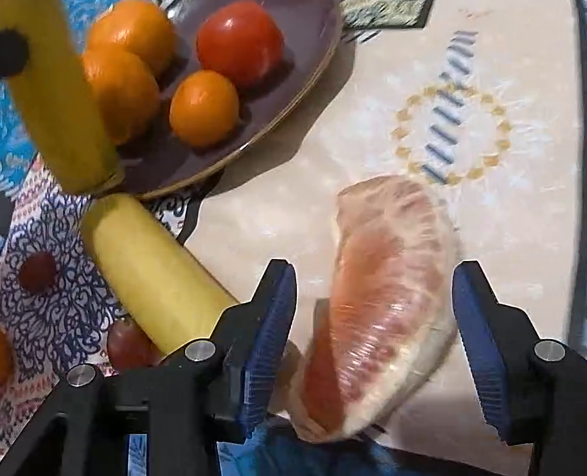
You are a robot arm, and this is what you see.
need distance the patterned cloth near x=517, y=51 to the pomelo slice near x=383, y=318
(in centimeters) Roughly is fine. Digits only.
16
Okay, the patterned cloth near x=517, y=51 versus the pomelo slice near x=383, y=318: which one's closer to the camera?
pomelo slice
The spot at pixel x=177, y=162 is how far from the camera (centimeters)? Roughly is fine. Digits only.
21
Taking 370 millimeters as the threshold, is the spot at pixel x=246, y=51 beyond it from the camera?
no
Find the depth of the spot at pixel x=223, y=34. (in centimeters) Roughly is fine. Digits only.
19
